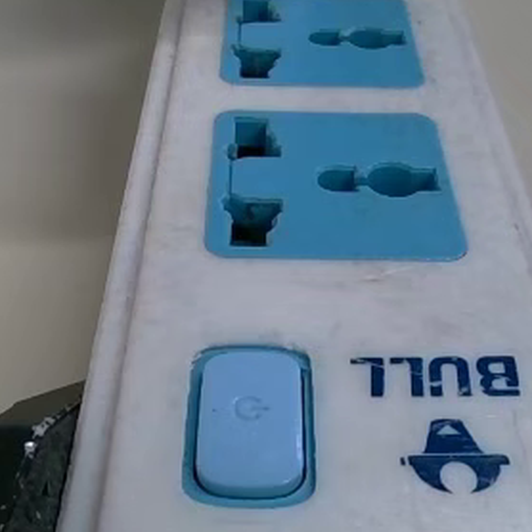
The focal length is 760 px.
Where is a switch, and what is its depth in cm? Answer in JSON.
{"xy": [251, 400], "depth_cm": 7.7}
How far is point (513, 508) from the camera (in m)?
0.070
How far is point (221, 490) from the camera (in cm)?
7.1
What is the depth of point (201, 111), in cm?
11.2
